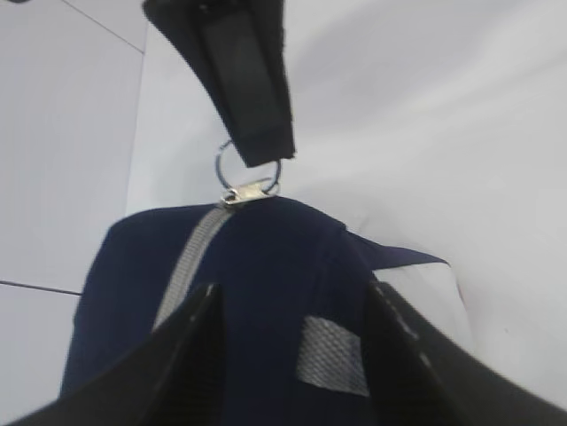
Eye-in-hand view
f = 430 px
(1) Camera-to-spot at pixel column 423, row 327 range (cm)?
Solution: I'd estimate 9.1 cm.
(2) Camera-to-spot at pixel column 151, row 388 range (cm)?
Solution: I'd estimate 7.0 cm.
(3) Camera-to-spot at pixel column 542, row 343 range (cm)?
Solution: I'd estimate 27.6 cm.
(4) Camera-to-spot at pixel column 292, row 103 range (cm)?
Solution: I'd estimate 47.8 cm.
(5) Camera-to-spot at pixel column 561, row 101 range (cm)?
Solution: I'd estimate 30.9 cm.
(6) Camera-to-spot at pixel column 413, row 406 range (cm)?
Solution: I'd estimate 7.9 cm.
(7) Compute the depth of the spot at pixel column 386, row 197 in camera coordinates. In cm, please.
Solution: About 37.5 cm.
